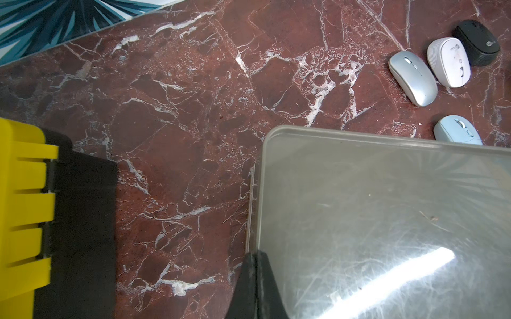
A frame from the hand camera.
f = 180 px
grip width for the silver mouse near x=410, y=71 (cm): 5.9
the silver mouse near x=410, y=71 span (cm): 11.1
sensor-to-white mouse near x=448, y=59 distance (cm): 34.3
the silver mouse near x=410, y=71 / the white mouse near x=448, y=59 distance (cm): 7.9
